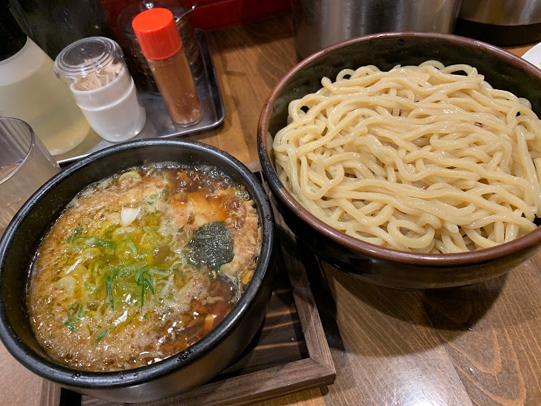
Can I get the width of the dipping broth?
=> 5.8 in.
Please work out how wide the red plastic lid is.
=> 1.5 in.
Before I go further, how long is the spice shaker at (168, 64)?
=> 3.6 in.
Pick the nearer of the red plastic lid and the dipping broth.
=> The dipping broth.
